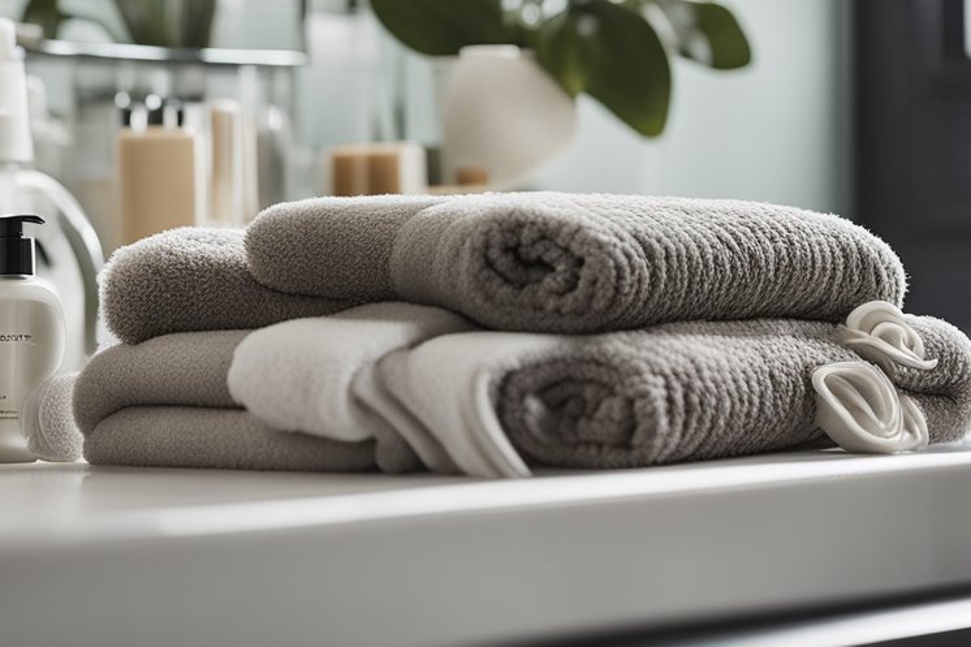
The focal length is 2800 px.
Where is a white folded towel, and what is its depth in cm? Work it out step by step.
Location: (327, 366)
Opposite edges: (236, 400), (464, 318)
Size in pixels = sqrt((464 - 236)**2 + (400 - 318)**2) = 242 px
Physical size ~ 8.2 cm
Depth = focal length * physical size / size in pixels = 2800 * 8.2 / 242 = 94.9 cm
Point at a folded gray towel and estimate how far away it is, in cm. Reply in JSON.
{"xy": [506, 396], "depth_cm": 91.7}
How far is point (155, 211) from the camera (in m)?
1.42
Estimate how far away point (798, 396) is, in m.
0.97
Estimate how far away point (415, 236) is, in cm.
97.4
